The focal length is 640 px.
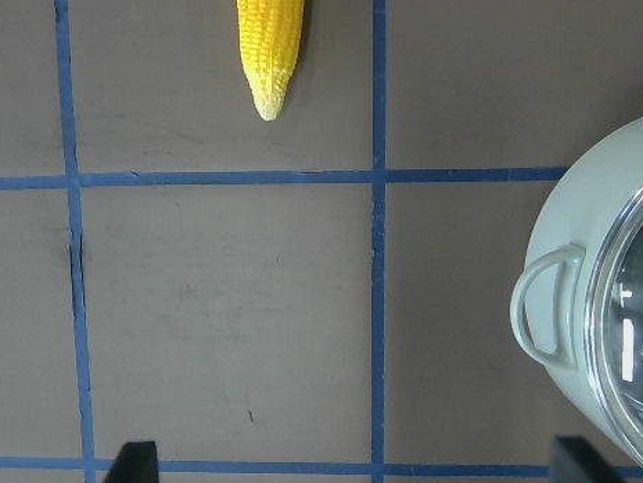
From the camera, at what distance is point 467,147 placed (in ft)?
1.59

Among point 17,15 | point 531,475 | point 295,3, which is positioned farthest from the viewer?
point 531,475

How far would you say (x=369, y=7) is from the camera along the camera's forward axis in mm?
472

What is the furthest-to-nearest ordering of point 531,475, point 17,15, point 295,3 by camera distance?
1. point 531,475
2. point 17,15
3. point 295,3

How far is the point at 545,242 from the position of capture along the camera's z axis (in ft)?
1.36

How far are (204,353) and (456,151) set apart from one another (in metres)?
0.26

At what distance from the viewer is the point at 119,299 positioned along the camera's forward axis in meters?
0.51

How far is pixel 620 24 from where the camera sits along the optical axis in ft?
1.53

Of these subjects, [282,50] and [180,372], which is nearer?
[282,50]

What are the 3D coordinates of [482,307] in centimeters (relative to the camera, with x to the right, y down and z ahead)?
(12.6, 5.1, 50.6)

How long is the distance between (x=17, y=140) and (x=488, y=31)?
1.217ft

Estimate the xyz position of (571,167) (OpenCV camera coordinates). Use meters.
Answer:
(0.187, -0.056, 0.485)

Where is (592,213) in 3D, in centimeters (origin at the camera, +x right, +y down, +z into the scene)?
(15.6, -1.6, 37.3)

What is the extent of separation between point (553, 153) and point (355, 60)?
0.16m

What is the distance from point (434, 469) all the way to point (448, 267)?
0.550 ft

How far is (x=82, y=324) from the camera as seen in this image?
518mm

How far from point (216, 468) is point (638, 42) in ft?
1.52

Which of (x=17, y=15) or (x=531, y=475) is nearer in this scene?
(x=17, y=15)

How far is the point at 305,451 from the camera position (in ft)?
1.74

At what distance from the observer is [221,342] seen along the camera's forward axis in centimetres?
51.8

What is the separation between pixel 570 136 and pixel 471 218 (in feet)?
0.31

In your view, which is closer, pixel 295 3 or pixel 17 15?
pixel 295 3

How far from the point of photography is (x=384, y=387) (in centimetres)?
52.0
